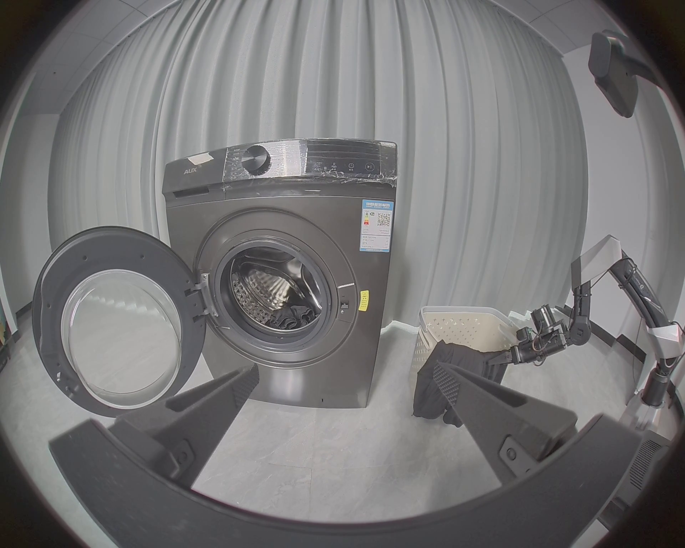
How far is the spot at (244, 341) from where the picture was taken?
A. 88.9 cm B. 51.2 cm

B

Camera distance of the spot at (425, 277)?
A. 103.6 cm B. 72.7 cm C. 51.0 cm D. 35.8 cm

A

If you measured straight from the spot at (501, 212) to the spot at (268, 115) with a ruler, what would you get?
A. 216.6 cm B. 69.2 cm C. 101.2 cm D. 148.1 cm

D

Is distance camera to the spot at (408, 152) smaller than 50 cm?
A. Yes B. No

B

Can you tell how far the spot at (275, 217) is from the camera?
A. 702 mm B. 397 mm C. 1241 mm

B

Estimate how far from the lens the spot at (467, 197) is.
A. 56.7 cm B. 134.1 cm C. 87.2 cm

C

